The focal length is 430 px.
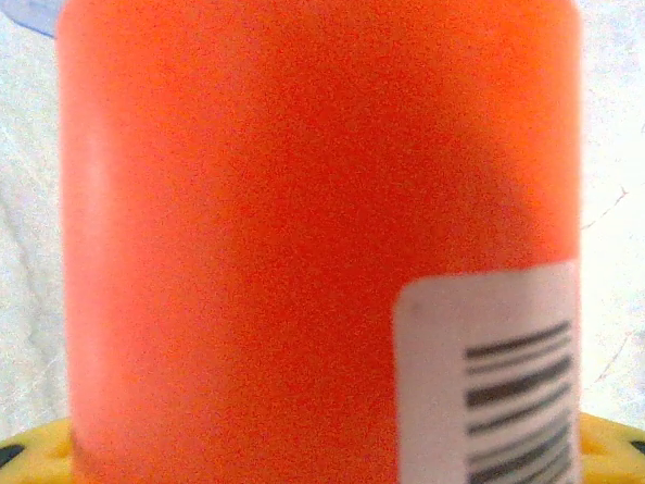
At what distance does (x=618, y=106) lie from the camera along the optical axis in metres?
0.101

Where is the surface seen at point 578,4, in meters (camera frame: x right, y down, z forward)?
(0.059, -0.055, 0.097)

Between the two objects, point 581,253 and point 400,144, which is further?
point 581,253

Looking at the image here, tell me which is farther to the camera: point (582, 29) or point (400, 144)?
point (582, 29)

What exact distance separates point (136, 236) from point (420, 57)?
0.115ft

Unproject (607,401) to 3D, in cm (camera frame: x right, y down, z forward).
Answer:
(8.1, 4.6, 12.1)

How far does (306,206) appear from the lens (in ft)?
0.138

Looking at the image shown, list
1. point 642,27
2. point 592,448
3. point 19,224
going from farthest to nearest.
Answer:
point 19,224
point 642,27
point 592,448

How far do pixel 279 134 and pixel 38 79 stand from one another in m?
0.105

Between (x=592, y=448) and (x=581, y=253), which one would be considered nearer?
(x=592, y=448)

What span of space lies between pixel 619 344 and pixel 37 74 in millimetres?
173

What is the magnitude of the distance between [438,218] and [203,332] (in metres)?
0.027

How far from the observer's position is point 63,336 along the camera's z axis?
0.131 m

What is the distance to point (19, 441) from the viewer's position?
6.4cm

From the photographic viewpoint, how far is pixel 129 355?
0.154ft

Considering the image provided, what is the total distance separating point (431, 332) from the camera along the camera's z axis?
0.145ft

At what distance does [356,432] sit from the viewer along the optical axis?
4.3 cm

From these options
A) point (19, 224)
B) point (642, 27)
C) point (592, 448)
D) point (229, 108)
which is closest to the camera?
point (229, 108)

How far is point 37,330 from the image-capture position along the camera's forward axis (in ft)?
0.431

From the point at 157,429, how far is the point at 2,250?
112 mm

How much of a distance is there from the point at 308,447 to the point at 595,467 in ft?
0.135

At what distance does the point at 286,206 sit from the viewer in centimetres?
4.2

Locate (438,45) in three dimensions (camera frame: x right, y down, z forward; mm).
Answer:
(12, -20, 43)
